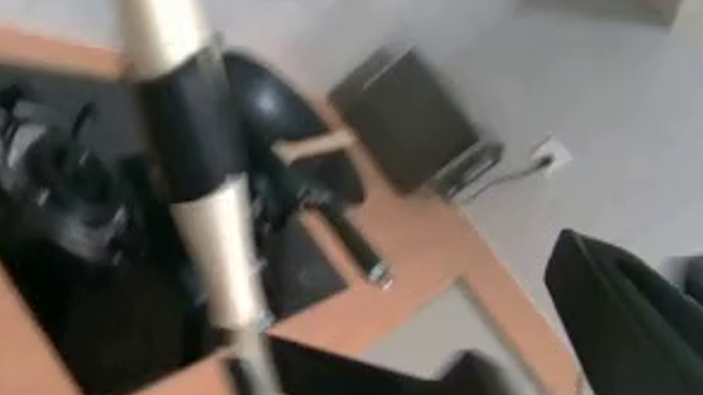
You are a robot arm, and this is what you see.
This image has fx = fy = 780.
1. Compute the norm of the vector from the ringed burner at (53, 190) to pixel (321, 307). Use a full sentence.
The distance separating the ringed burner at (53, 190) and pixel (321, 307) is roughly 0.48m.
2. Give me the direct distance from pixel (524, 94) to pixel (65, 298). Use a full sentence.
Pixel (524, 94) and pixel (65, 298) sit about 1.72m from each other.
3. So how far is pixel (343, 61) from pixel (319, 13)? Tell me briefly.
Straight-line distance, pixel (343, 61) to pixel (319, 13): 0.30m.
4. Checking: how far is the ringed burner at (53, 190) from my camera right now? Use a full sentence.
The ringed burner at (53, 190) is at a depth of 0.75m.
5. Distance of pixel (675, 20) from the lens? Use a full sentence.
Pixel (675, 20) is at a depth of 2.01m.
6. Farther one, pixel (343, 61) or pixel (65, 298)? Use a full sentence.
When pixel (343, 61) and pixel (65, 298) are compared by camera distance, the farther is pixel (343, 61).
7. Tell me how far into the scene pixel (524, 94) sits, measured from the camera. Use a full sentence.
In this image, the depth of pixel (524, 94) is roughly 2.20m.
8. For this image, determine the depth of pixel (319, 13). Use a full sentence.
The depth of pixel (319, 13) is 1.48m.
